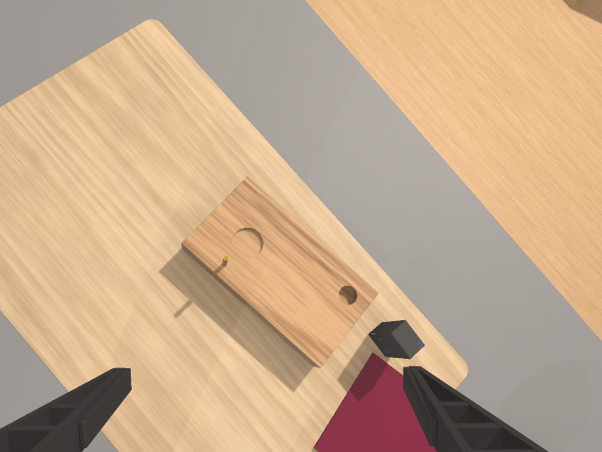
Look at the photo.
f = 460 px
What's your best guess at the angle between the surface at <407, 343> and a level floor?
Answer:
0 degrees
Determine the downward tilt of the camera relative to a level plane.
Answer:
72 degrees
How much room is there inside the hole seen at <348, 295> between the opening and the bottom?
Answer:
1 centimeter
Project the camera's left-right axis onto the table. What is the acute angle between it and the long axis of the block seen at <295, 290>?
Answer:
40 degrees
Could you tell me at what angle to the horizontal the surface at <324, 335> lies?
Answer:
0 degrees
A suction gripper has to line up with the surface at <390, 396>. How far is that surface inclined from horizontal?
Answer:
0 degrees
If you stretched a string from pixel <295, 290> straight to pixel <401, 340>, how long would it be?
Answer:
11 centimeters
